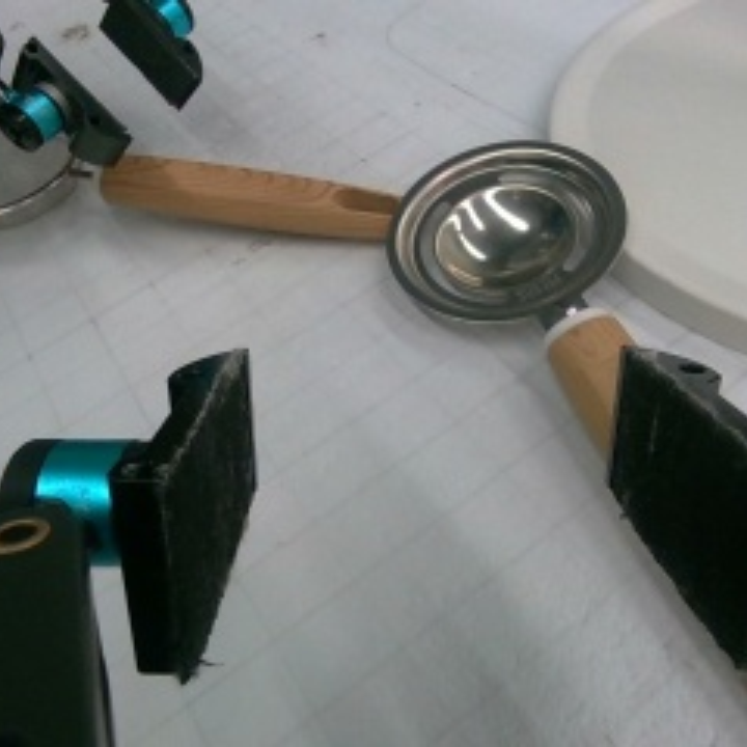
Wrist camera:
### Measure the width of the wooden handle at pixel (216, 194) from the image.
Approx. 2.0 centimeters

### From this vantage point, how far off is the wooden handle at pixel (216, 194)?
Approx. 23.7 centimeters

